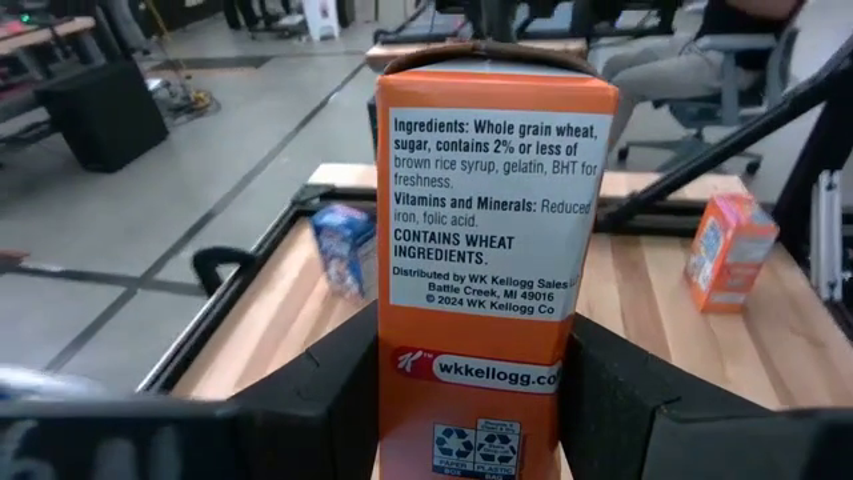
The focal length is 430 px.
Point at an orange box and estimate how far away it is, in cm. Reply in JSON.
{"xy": [739, 231], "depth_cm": 43.8}
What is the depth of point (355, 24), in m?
6.07
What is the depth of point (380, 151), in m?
0.07
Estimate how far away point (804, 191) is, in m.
0.54
